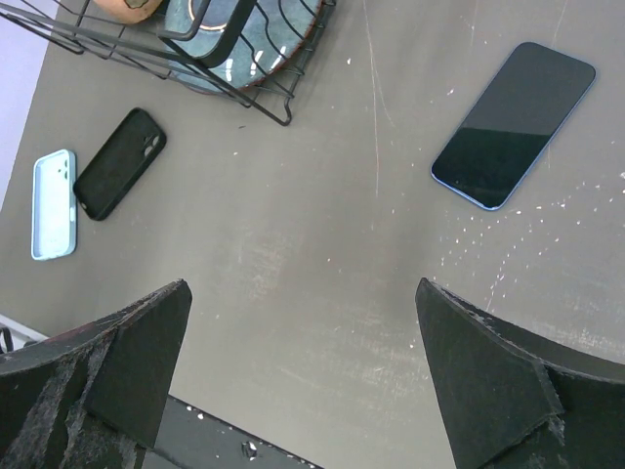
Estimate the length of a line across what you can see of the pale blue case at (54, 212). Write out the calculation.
Actual size ~ 15.7 cm
Opposite edges: (54, 151), (54, 258)
Size in the image = 258 - 151 = 107 px
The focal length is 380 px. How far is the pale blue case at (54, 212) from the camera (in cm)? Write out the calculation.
Depth = focal length * actual size / size in the image = 380 * 15.7 / 107 = 55.8 cm
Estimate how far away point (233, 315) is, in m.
0.414
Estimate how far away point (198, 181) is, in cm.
45.6
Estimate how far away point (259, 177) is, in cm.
42.5
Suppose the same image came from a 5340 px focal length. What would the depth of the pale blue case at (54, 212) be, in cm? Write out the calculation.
Depth = focal length * actual size / size in the image = 5340 * 15.7 / 107 = 783.5 cm
